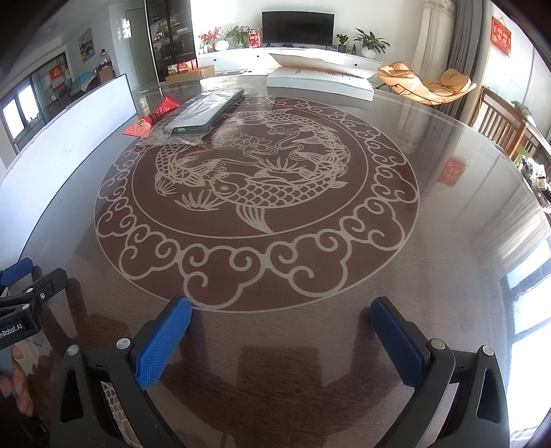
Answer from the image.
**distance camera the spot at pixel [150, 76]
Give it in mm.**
About 2789mm.

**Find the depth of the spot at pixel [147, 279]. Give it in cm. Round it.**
About 12cm.

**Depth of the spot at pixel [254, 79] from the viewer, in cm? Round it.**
About 38cm.

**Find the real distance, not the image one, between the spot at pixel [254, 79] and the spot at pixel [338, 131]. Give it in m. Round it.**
About 0.30m.

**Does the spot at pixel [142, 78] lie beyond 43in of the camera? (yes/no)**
Yes.

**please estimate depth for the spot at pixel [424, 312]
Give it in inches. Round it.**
About 4in.

